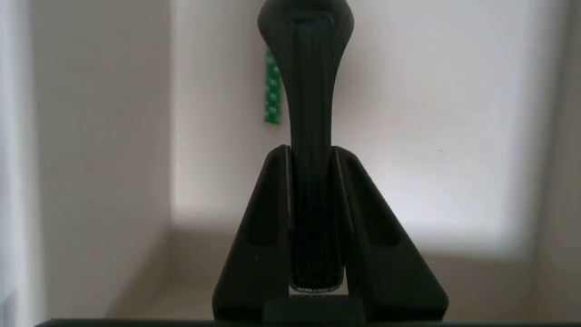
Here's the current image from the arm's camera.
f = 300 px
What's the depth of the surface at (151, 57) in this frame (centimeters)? 24.3
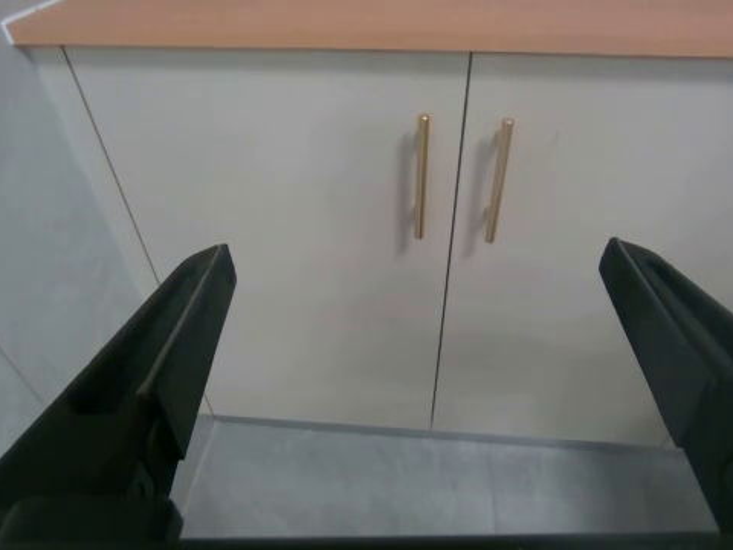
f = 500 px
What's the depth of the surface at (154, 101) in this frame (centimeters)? 52.4
